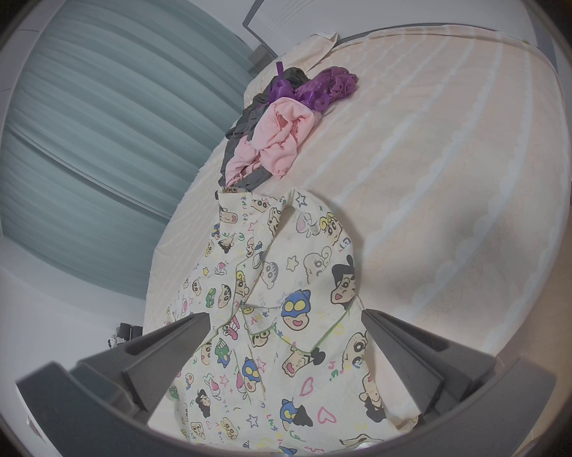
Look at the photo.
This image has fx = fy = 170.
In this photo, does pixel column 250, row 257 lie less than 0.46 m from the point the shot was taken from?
yep
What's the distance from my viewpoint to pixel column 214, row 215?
Around 0.518 m.
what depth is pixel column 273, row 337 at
Looks like 0.195 m.
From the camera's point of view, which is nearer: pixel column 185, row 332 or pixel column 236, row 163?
Pixel column 185, row 332.
